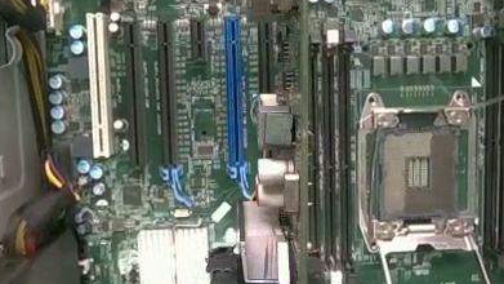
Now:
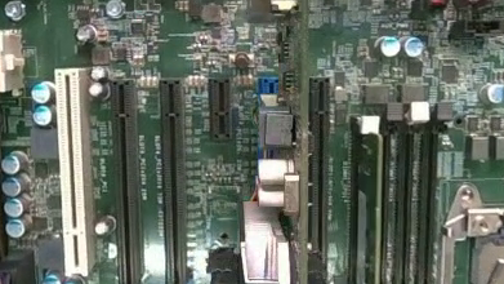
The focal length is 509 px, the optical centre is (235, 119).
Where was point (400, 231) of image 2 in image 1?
[327, 128]
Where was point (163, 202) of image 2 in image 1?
[160, 108]
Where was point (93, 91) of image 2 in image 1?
[112, 28]
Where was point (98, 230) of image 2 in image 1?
[116, 126]
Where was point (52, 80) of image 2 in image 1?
[83, 23]
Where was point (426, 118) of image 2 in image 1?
[336, 40]
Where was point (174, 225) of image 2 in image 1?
[168, 124]
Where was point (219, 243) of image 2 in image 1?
[200, 137]
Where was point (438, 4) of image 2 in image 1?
out of view
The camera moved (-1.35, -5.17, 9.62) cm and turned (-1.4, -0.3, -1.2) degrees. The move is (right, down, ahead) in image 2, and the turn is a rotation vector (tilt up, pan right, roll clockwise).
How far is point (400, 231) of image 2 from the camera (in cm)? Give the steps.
In image 1: (327, 128)
Lens distortion: small
Corrected for the turn = (327, 128) rotated by (1.4, 0.3, 1.2) degrees = (330, 118)
Shift in y = 118 - 231 = -113 px
Pixels from centre = 118 - 119 = -1 px
Depth = (focal length * move down - pixels from centre * move ahead) / shift = (509 * (-5.17) - (-1) * 9.62) / (-113) = (-2631.53 - (-9.62)) / (-113) = -2621.91 / (-113) = 23.2 cm
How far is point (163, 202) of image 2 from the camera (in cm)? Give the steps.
In image 1: (160, 108)
Lens distortion: small
Corrected for the turn = (160, 108) rotated by (1.4, 0.3, 1.2) degrees = (163, 94)
Shift in y = 94 - 202 = -108 px
Pixels from centre = 94 - 119 = -25 px
Depth = (focal length * move down - pixels from centre * move ahead) / shift = (509 * (-5.17) - (-25) * 9.62) / (-108) = (-2631.53 - (-240.5)) / (-108) = -2391.03 / (-108) = 22.1 cm
